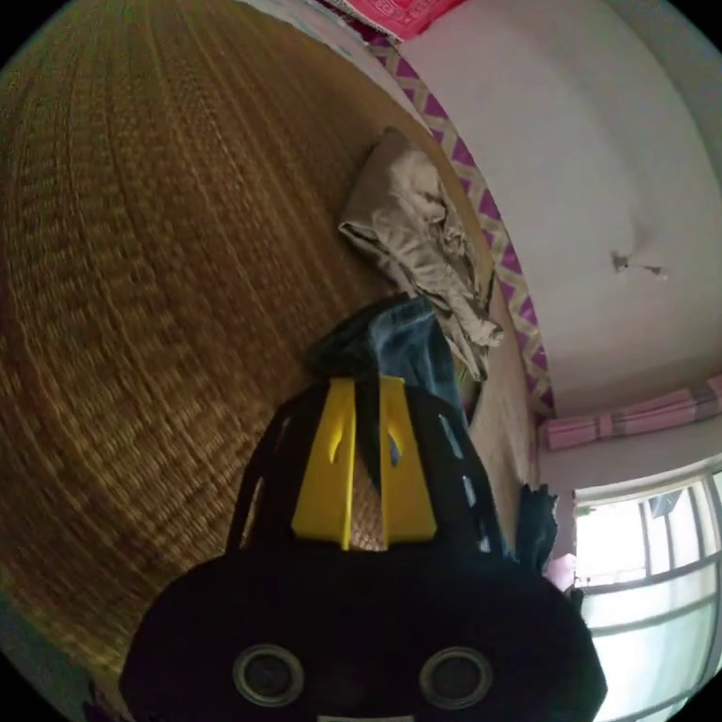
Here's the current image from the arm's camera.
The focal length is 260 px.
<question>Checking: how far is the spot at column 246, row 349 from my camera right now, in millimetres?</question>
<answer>Around 176 mm.</answer>
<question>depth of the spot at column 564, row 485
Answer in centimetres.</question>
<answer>Around 167.0 cm.</answer>
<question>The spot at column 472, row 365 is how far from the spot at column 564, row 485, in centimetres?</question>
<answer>Around 212.9 cm.</answer>
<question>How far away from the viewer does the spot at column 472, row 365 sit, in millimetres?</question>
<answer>Around 529 mm.</answer>
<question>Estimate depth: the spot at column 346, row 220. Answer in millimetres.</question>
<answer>Around 284 mm.</answer>
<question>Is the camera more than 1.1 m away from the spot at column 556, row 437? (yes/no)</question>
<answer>Yes.</answer>
